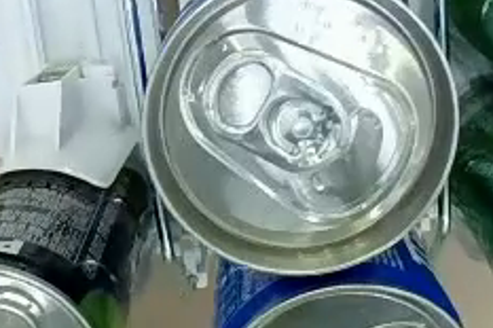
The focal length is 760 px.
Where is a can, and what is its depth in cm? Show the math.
Position in the image: (299, 128)
Endpoints: (163, 47), (443, 182)
Span in the image = √((443 - 163)² + (182 - 47)²) = 311 px
Physical span ≈ 5.2 cm
Distance = focal length · physical span / span in the image = 760 · 5.2 / 311 = 12.7 cm
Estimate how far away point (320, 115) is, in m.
0.123
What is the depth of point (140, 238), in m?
0.227
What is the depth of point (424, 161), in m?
0.126
